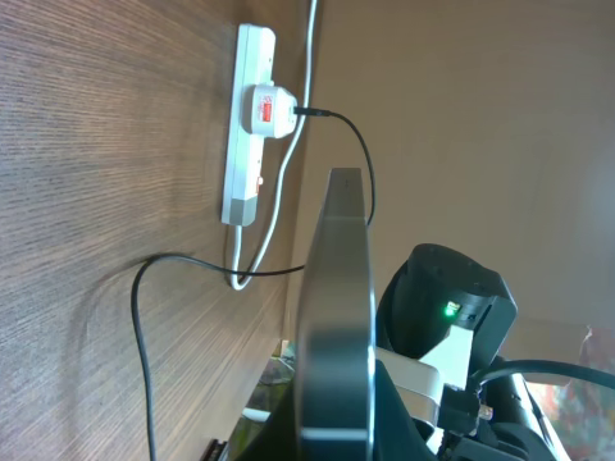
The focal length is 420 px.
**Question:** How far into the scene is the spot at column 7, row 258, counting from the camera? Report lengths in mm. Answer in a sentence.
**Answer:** It's 201 millimetres away.

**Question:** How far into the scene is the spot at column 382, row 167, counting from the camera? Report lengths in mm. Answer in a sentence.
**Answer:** It's 789 millimetres away.

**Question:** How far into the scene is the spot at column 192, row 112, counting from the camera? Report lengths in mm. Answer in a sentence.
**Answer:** It's 348 millimetres away.

